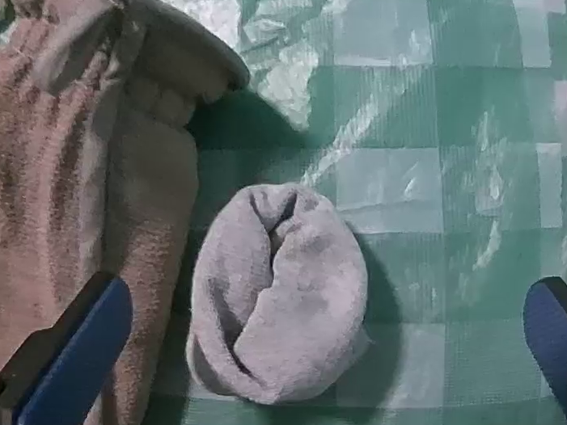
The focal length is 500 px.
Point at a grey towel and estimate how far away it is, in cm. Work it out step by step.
Location: (277, 305)
Edge pixels: (192, 294), (366, 294)
Span in pixels = 366 − 192 = 174 px
True span ≈ 4.7 cm
Depth = focal length × true span / span in pixels = 500 × 4.7 / 174 = 13.5 cm
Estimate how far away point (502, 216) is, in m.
0.161
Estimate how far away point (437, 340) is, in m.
0.154
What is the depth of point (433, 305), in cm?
15.7
